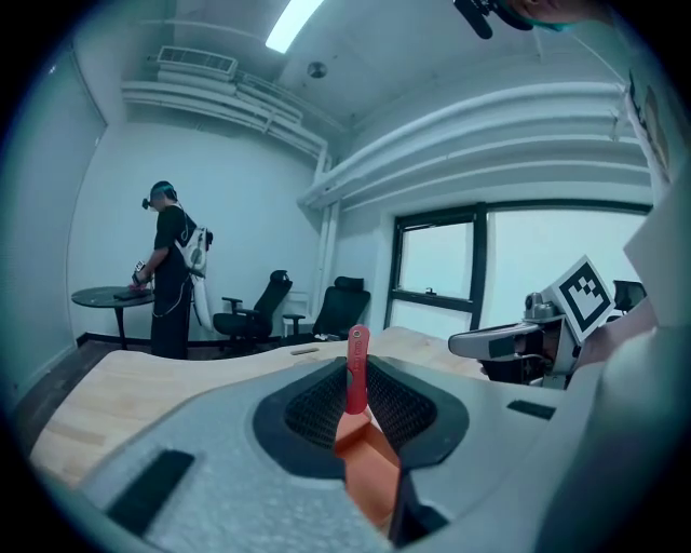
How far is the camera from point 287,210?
205.2 centimetres

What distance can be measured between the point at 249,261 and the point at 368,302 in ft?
4.828

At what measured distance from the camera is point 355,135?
6.600 ft

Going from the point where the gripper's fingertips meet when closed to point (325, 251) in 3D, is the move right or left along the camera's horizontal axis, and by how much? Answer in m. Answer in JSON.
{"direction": "left", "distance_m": 0.302}

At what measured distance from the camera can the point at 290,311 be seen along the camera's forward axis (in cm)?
212.9

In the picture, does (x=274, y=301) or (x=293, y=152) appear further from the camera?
(x=293, y=152)

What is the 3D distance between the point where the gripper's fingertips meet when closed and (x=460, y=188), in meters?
1.515

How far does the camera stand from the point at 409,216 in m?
1.687

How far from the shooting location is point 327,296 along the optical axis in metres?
1.755

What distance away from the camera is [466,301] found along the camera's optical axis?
1.205 meters

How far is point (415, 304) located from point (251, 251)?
1.967 m

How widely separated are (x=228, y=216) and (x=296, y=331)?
151.6 cm

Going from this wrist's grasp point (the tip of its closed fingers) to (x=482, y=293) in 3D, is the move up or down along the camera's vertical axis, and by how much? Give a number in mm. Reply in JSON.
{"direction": "down", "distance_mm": 76}

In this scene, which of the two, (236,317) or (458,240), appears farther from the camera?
(236,317)

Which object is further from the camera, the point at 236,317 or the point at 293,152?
the point at 293,152

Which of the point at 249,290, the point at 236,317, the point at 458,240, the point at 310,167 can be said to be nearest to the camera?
the point at 458,240

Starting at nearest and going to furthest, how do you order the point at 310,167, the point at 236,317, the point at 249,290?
the point at 236,317 < the point at 249,290 < the point at 310,167

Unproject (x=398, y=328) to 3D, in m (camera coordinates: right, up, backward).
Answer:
(0.320, -0.334, -1.000)

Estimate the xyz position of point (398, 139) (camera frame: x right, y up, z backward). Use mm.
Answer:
(348, 961, -919)

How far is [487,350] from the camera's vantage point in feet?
0.437

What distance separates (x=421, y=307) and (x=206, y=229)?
2.035 meters

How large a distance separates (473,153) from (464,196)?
0.348 metres

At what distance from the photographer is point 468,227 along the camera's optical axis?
49.75 inches

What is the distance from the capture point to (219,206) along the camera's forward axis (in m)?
1.499

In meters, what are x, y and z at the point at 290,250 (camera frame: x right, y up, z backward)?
(-0.783, 0.364, -2.113)

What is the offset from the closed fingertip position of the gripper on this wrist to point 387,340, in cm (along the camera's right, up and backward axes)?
(18.4, -27.1, -67.7)

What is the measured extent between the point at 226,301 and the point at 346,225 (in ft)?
5.762
